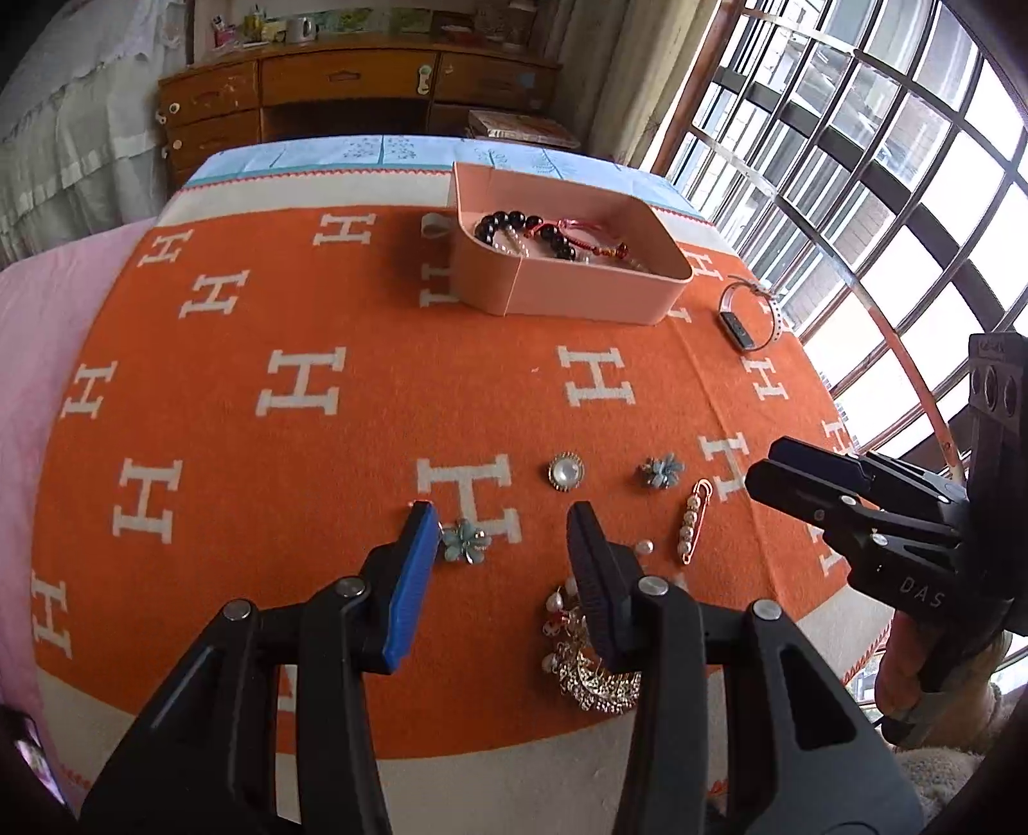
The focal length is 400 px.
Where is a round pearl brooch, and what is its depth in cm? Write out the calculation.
Position in the image: (566, 473)
Endpoints: (551, 486), (580, 458)
Size in the image = √((580 − 551)² + (486 − 458)²) = 40 px
Real size ≈ 2.1 cm
Distance from the camera = focal length × real size ÷ size in the image = 400 × 2.1 ÷ 40 = 21.0 cm
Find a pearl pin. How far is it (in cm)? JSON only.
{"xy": [691, 519], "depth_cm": 19.5}
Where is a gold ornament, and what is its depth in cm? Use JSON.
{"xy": [588, 668], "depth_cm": 14.6}
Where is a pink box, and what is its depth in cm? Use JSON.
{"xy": [579, 293], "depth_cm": 24.6}
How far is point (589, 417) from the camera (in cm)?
22.3
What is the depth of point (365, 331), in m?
0.223
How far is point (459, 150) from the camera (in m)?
0.404
